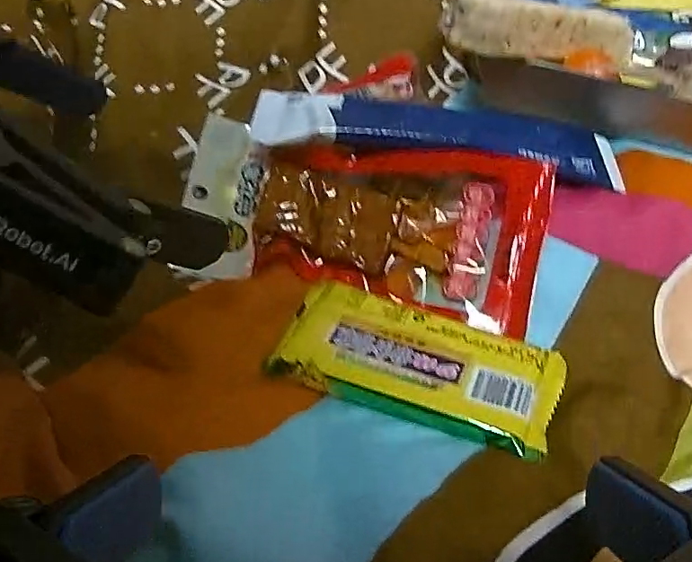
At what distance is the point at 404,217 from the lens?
0.969 ft

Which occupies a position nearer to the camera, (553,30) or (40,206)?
(40,206)

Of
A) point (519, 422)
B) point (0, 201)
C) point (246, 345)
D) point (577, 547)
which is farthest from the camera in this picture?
point (246, 345)

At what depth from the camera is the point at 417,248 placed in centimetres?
29.0

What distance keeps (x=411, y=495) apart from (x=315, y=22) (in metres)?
0.285

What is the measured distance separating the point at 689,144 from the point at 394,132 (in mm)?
152

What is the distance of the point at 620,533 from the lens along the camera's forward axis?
0.351 feet

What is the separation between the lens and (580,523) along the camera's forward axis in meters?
0.187

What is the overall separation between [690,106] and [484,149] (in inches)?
4.25

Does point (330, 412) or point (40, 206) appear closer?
point (40, 206)

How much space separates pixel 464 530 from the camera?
0.188m

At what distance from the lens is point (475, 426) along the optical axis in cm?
23.0

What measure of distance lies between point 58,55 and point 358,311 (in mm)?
232

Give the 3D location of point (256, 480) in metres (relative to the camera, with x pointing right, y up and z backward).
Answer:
(-0.028, -0.061, -0.198)

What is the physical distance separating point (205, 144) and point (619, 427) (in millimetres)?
225

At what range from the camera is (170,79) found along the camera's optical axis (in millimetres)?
368

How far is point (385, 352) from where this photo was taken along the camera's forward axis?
25.3cm

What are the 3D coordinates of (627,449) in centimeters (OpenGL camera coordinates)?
(10.3, -6.2, -22.4)

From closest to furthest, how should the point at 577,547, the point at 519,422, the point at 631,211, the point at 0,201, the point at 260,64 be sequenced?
the point at 0,201 < the point at 577,547 < the point at 519,422 < the point at 631,211 < the point at 260,64

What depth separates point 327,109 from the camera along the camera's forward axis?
30.4cm

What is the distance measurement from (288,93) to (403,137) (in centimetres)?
6.5

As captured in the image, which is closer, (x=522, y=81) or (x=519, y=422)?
(x=519, y=422)

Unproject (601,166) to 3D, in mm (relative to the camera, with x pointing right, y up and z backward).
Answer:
(124, 57, -304)
